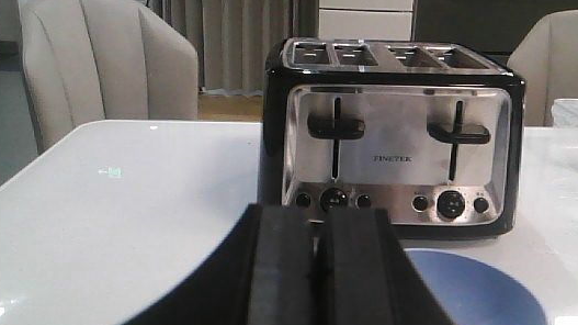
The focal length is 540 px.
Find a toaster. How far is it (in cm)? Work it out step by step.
Pixel: (394, 137)
Edges: (265, 131), (521, 145)
Apparent size = sqrt((521 - 265)^2 + (145 - 131)^2) = 256 px
Real size ≈ 24.9 cm
Depth = focal length * real size / apparent size = 540 * 24.9 / 256 = 52.5 cm
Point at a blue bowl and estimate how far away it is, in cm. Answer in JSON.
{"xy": [493, 318], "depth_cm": 39.4}
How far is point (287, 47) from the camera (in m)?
0.65
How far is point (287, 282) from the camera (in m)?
0.09
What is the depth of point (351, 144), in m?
0.52
